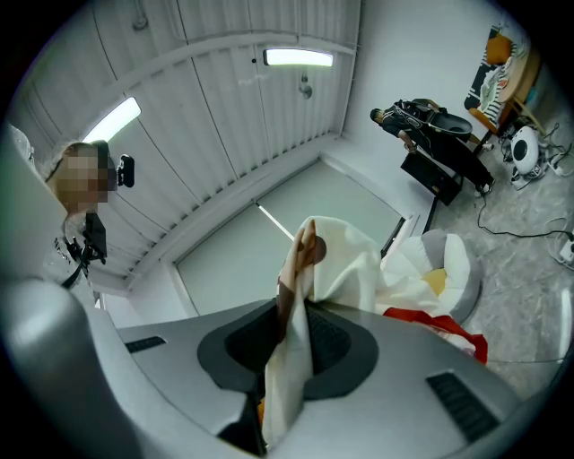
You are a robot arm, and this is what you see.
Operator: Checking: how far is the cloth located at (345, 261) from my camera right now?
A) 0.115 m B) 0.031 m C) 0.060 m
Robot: A
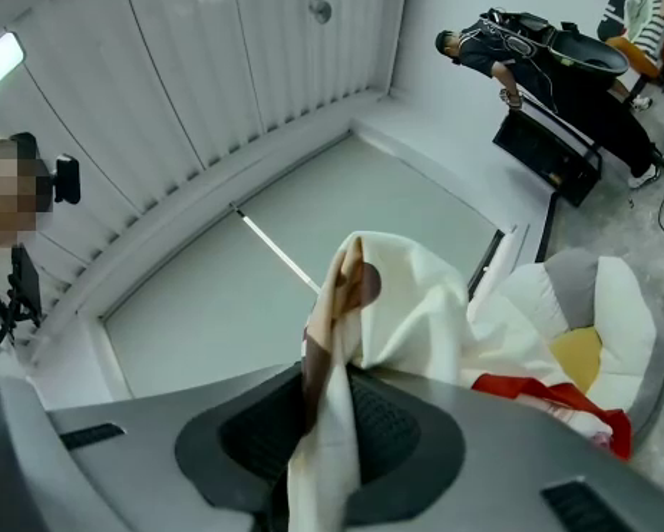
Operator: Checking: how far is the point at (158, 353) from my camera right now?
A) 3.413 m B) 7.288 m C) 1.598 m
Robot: C
